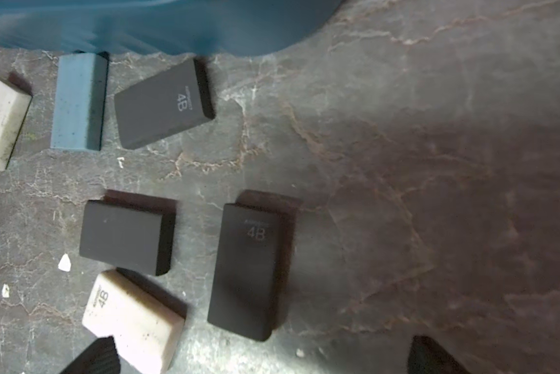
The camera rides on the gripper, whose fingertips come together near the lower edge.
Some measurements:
**Question:** Alignment to the black eraser @ 162,105, two components please: lateral and vertical. (Unit: cm) A rough figure will do.
**Answer:** You'd go 4 cm to the left and 5 cm up.

**Question:** vertical offset of the blue eraser @ 78,101 from the tool axis in the tool frame? (Unit: cm) A rough figure will do.
**Answer:** Around 5 cm up, I think.

**Question:** Looking at the image, how far left or right of the fingertips is the blue eraser @ 78,101? (Unit: cm) A rough figure will do.
**Answer:** About 9 cm to the left.

**Question:** What's the forward offset of the blue eraser @ 78,101 from the fingertips along the tool axis? (Unit: cm) A rough figure will do.
**Answer:** About 9 cm, forward only.

**Question:** Forward gap along the tool axis between gripper tips and the black eraser @ 162,105? (Unit: cm) A rough figure will do.
**Answer:** Still 8 cm.

